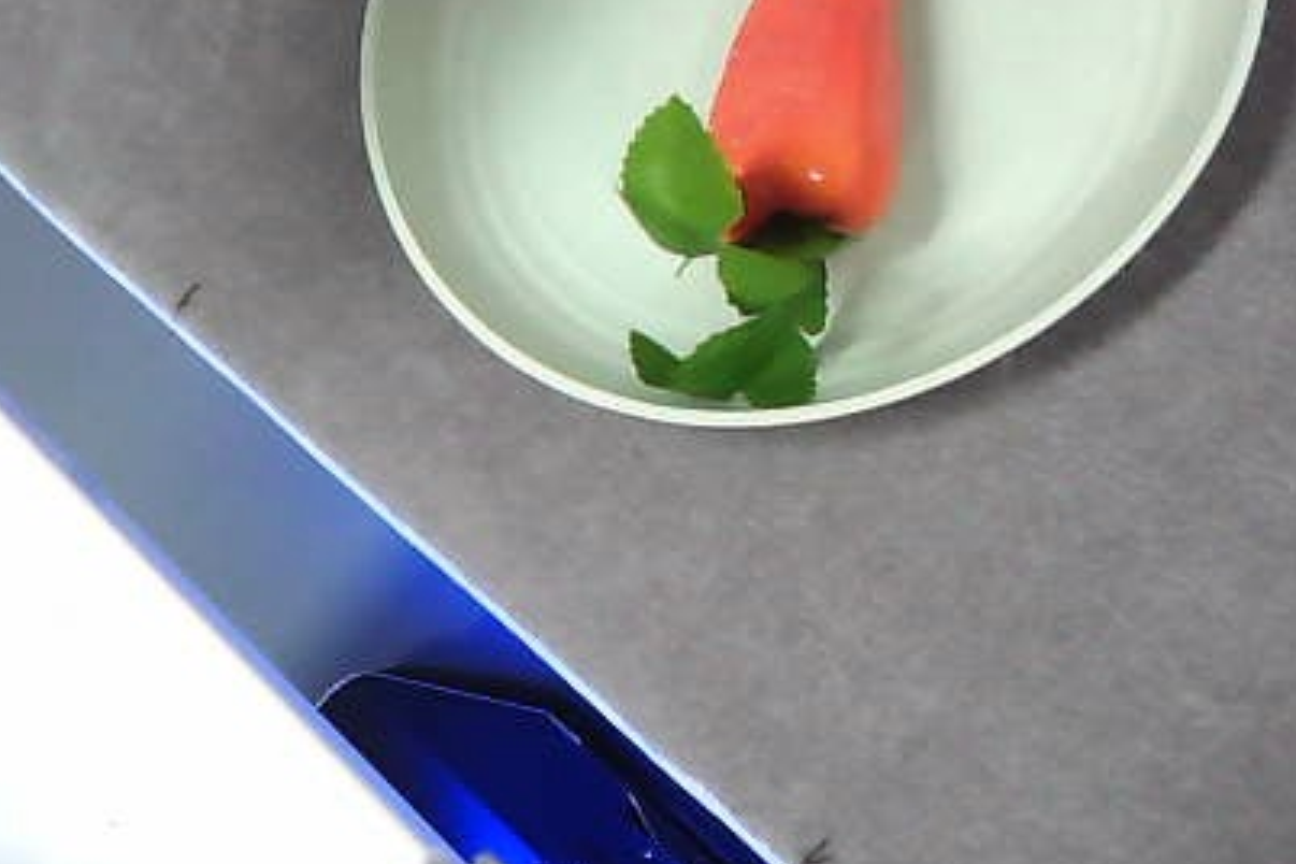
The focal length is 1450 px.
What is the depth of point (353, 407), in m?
0.372
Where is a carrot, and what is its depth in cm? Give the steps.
Location: (807, 114)
Opposite edges: (733, 43), (897, 49)
Size in pixels = √((897 − 733)² + (49 − 43)²) = 164 px
Actual size ≈ 3.6 cm
Depth = focal length × actual size / size in pixels = 1450 × 3.6 / 164 = 31.8 cm
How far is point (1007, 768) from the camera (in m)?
0.307
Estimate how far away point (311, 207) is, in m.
0.386
